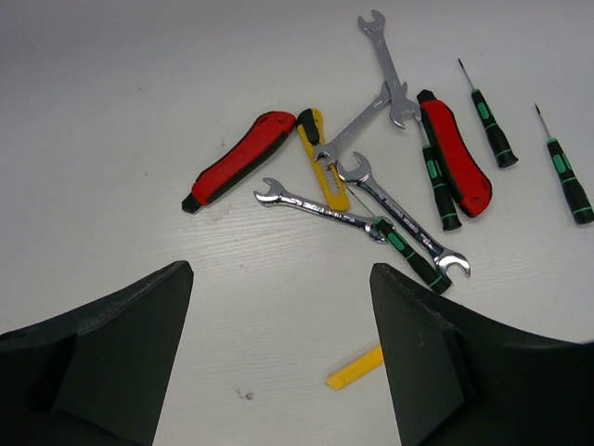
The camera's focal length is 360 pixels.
Planning a pinch grasp on the red-handled cutter @ (455, 168): how wide is it? Give it in centimeters.
Answer:
3.4
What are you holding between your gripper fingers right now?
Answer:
You aren't holding anything; your gripper is open and empty.
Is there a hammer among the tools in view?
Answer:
No, there is no hammer in view.
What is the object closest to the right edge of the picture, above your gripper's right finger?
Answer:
A green and black screwdriver
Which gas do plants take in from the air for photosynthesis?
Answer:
Carbon dioxide
